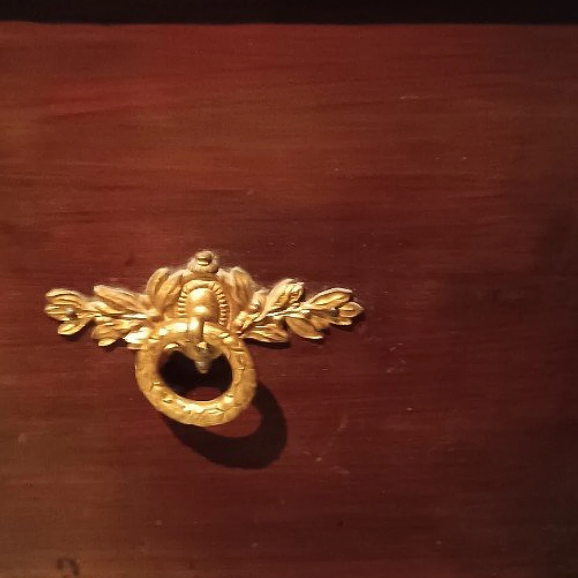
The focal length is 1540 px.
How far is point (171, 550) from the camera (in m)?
0.63
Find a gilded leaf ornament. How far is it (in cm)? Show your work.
Position in the image: (200, 325)
Edge pixels: (60, 330), (361, 314)
Apparent size = √((361 - 60)² + (330 - 314)²) = 301 px
Physical size ≈ 11.8 cm
Distance from the camera = focal length × physical size / apparent size = 1540 × 11.8 / 301 = 60.4 cm
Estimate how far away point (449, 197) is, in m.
0.59
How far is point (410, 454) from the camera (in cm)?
62.1
